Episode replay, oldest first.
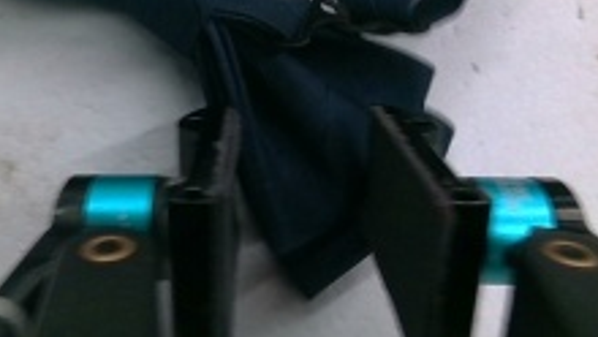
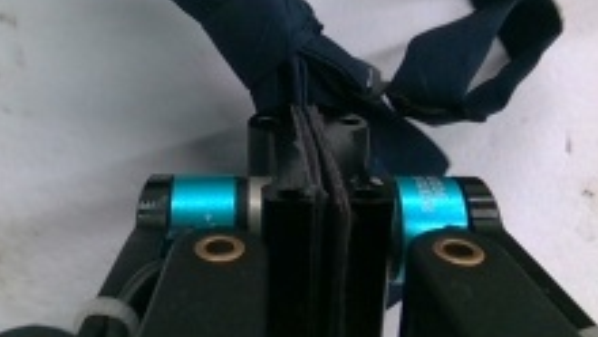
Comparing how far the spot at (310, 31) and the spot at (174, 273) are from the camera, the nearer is the spot at (174, 273).
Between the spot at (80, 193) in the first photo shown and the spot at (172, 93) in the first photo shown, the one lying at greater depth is the spot at (172, 93) in the first photo shown.
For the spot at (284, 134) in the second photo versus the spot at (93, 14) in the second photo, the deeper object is the spot at (93, 14) in the second photo.
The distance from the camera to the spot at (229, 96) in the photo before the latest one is 3.7 inches.
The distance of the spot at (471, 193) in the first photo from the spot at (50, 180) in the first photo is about 2.9 inches.
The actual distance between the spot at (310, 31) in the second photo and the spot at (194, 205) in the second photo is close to 1.8 inches.
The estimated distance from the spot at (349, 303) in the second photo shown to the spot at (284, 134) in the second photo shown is 1.1 inches.
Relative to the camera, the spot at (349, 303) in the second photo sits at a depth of 3.4 inches.
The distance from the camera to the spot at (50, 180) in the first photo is 4.1 inches.
